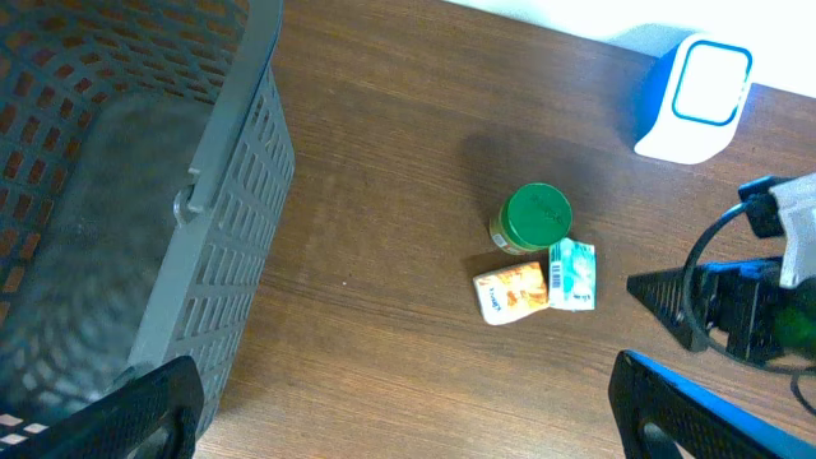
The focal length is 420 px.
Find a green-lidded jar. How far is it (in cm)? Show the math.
Location: (531, 223)
Endpoints: (513, 195), (547, 246)
Span in the image = √((547 - 513)² + (246 - 195)²) = 61 px
Physical span ≈ 6.2 cm
Distance = focal length × physical span / span in the image = 420 × 6.2 / 61 = 42.7 cm
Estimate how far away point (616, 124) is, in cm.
53.6
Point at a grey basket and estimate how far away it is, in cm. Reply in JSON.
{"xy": [148, 154], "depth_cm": 48.4}
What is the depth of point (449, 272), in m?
0.492
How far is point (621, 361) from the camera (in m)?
0.091
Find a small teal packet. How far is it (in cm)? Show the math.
Location: (570, 254)
Endpoints: (571, 310), (574, 241)
Span in the image = √((574 - 571)² + (310 - 241)²) = 69 px
Physical span ≈ 7.6 cm
Distance = focal length × physical span / span in the image = 420 × 7.6 / 69 = 46.3 cm
